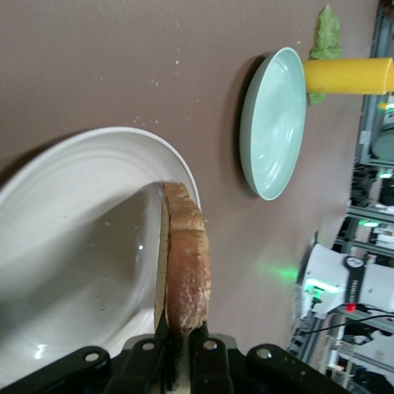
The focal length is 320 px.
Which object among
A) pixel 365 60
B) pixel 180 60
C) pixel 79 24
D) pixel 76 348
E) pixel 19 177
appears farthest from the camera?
pixel 365 60

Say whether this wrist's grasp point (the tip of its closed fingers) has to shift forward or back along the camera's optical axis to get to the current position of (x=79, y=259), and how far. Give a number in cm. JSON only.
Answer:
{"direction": "forward", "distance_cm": 5.0}

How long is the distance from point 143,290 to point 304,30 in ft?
1.580

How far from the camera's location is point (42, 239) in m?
0.186

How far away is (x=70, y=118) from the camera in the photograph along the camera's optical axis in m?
0.195

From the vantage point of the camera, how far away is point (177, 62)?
0.877 feet

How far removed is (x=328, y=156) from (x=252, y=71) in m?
0.578

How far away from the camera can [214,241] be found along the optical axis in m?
0.388

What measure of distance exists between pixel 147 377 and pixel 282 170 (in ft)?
1.464

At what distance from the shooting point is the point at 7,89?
0.163 meters

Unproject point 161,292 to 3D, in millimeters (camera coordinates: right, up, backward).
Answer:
(-21, -56, -186)

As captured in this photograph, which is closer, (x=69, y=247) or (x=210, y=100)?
(x=69, y=247)

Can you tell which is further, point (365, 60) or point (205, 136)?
point (365, 60)

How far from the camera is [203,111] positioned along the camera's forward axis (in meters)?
0.314

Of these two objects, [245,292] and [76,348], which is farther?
[245,292]

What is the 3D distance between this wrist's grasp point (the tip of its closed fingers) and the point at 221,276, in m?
0.268

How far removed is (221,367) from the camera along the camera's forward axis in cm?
10.0

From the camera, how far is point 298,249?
780mm

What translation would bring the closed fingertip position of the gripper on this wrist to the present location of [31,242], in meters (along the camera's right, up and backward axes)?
(-0.087, 0.038, -0.017)

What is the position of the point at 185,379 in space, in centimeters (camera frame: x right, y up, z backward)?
(-0.5, -7.2, -12.5)

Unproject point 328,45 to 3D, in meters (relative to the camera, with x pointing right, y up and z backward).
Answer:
(0.253, 0.291, -0.603)

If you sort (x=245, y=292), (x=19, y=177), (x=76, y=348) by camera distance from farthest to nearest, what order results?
(x=245, y=292)
(x=76, y=348)
(x=19, y=177)

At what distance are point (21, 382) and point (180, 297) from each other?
0.189 ft

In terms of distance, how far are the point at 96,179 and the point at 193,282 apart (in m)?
0.117

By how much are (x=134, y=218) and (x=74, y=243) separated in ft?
0.181

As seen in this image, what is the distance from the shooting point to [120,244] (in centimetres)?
24.4

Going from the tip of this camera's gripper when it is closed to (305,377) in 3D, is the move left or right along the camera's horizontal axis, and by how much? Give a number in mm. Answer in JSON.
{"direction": "right", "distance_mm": 40}
